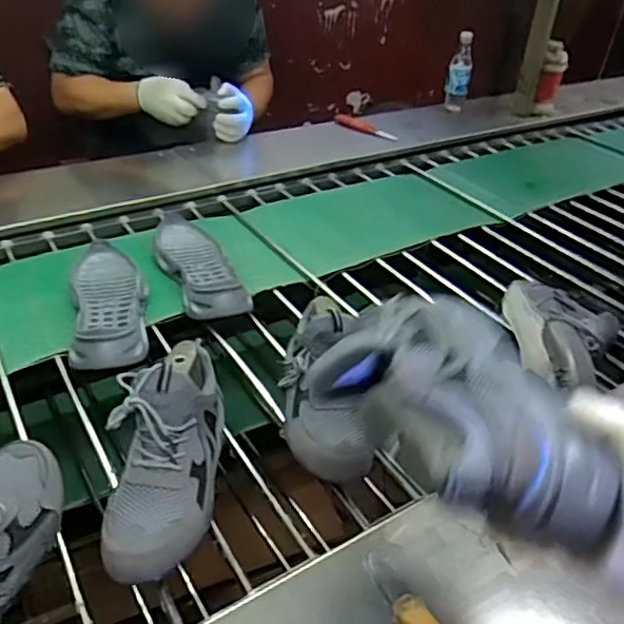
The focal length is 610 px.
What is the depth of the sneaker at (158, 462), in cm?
63.3
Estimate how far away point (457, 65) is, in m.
1.658
